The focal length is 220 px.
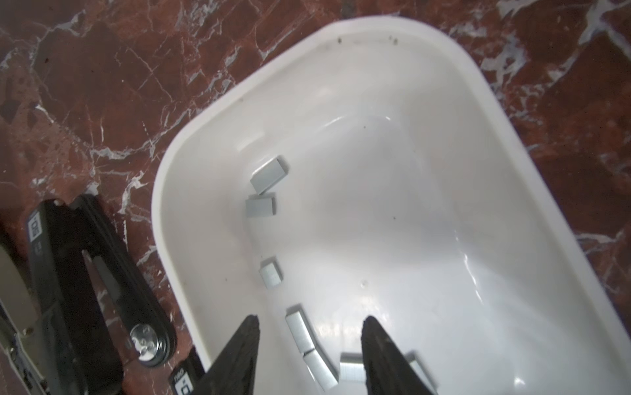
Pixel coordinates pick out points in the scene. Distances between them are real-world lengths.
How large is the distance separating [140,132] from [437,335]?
0.276 meters

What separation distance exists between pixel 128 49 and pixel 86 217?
14.4 cm

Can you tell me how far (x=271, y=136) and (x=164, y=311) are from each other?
168mm

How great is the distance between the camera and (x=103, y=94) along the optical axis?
203 millimetres

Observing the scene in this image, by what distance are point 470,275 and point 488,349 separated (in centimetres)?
4.4

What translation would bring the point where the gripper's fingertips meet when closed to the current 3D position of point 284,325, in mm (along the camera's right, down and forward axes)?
(-16, 38, 72)

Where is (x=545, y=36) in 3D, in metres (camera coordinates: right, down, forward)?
(0.147, -0.094, 0.137)

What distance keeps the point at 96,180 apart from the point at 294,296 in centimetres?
20.8

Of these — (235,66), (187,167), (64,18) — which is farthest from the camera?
(64,18)

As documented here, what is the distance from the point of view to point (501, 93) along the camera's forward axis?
142 millimetres

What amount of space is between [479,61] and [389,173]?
8.8 cm

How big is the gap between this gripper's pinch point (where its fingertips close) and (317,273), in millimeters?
69

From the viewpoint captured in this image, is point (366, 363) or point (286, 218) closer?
point (366, 363)

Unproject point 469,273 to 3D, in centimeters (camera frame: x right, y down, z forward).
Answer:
(10.3, 4.4, 14.0)

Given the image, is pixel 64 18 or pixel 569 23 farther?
pixel 64 18

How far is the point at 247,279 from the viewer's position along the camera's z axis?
17.1cm

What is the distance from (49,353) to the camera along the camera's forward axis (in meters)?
0.139

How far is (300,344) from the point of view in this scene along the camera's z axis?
0.537 feet

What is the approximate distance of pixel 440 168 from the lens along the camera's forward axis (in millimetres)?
142

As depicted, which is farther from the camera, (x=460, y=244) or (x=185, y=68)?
(x=185, y=68)

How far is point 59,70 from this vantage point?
21.2 centimetres

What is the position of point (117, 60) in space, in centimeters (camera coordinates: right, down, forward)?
(-17.0, -11.7, 19.9)

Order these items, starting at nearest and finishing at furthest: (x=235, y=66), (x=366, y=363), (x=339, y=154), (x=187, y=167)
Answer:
1. (x=366, y=363)
2. (x=187, y=167)
3. (x=339, y=154)
4. (x=235, y=66)

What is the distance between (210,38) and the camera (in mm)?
181

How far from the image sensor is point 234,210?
0.174m

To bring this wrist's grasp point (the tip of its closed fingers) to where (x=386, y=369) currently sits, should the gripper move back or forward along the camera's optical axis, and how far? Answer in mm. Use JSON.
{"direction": "back", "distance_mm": 30}

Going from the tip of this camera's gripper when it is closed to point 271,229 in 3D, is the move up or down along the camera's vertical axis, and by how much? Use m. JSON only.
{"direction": "up", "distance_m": 0.029}
